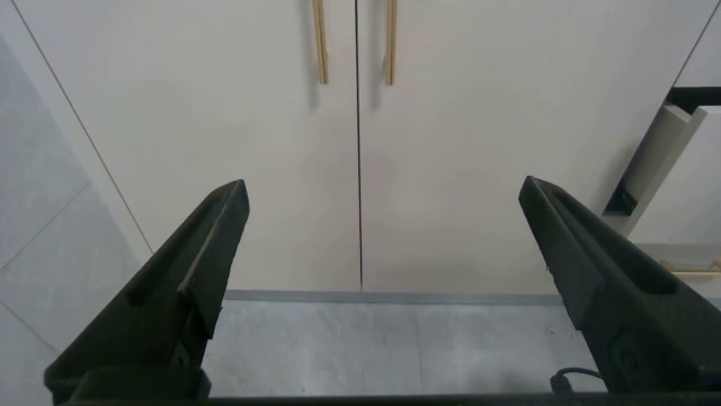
Input: Find out if point 194,186 is farther than 30 cm from the camera
(yes/no)
Output: Yes
Input: what's the real distance the cupboard doors at 365,143 to point 408,52
No need to be exact.
Output: 14 cm
Input: Let me know the depth of the cupboard doors at 365,143. No need to be exact.
Output: 55 cm
Input: Is the distance from the camera to point 408,52 smaller than the distance from the camera to point 637,210? (yes/no)
Output: Yes
Input: Is it the case that point 293,29 is closer to the camera than point 348,121? (yes/no)
Output: Yes
Input: camera to point 648,129 distance pls
No need to be exact.
Output: 54 cm
Input: What's the range from the camera to point 290,229? No need to be exact.
Output: 66 cm
